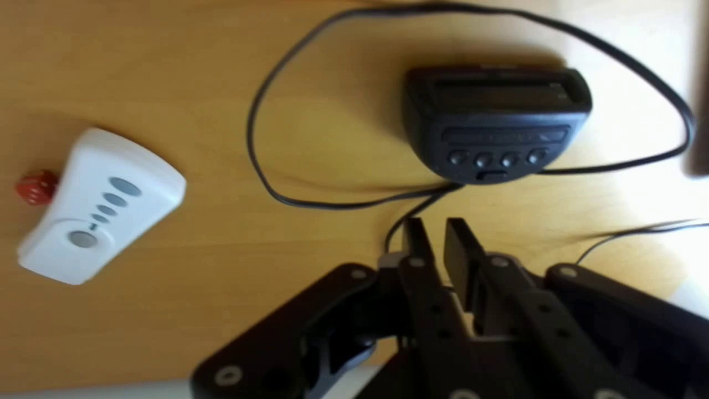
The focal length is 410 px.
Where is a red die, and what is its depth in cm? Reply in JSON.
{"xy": [37, 187], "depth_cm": 23.9}
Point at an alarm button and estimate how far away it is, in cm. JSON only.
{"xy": [509, 159], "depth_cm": 22.3}
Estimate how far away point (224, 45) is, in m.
0.206
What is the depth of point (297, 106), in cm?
23.3
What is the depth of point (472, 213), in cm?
30.9
